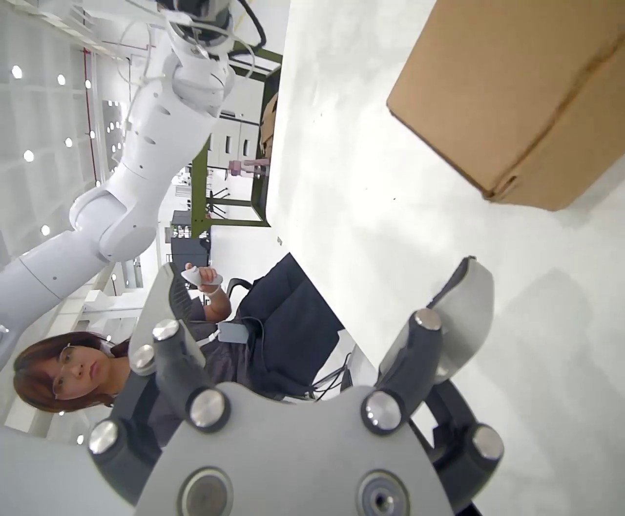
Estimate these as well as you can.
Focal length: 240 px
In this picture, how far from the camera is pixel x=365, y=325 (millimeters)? 277 millimeters
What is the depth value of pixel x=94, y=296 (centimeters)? 437.5 centimeters
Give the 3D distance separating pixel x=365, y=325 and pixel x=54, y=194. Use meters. 7.026 meters
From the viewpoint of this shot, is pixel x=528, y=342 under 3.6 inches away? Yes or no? No
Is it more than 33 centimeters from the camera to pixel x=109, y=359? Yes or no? Yes
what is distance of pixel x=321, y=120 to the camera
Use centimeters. 34.5 centimeters
